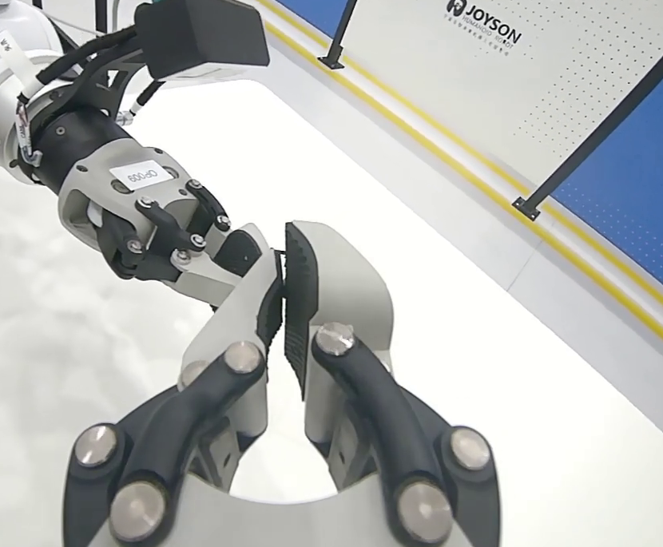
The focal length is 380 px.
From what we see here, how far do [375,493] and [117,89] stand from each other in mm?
232

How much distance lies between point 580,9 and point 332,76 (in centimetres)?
123.2

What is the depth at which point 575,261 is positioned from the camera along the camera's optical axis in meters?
1.983

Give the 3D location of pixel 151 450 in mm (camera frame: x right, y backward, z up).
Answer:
(-32, -67, -31)

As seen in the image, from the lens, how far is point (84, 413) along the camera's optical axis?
0.271 m

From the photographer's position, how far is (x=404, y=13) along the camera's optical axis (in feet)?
5.927

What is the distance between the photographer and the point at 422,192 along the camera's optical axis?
184.0 centimetres

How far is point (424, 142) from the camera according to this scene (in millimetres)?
2031

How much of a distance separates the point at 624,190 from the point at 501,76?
0.752m

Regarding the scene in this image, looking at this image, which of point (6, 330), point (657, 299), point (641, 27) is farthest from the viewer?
point (657, 299)

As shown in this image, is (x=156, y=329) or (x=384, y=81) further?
(x=384, y=81)

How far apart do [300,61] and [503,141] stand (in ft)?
3.989

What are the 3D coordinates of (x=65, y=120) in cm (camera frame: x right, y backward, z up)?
(-15.0, -19.1, 8.2)

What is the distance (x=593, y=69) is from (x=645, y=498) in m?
1.716

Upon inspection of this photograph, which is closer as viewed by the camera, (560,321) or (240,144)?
(240,144)

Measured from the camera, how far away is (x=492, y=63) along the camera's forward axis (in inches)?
68.66

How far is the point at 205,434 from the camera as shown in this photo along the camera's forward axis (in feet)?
0.247

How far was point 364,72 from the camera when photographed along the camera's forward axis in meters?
2.085

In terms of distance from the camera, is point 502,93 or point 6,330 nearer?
point 6,330

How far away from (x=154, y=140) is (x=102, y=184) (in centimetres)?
32.0

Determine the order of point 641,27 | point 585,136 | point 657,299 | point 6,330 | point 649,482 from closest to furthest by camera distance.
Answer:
1. point 6,330
2. point 649,482
3. point 641,27
4. point 585,136
5. point 657,299

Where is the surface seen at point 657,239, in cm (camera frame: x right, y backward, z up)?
(146.0, -182.0, 14.0)

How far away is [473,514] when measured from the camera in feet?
0.227
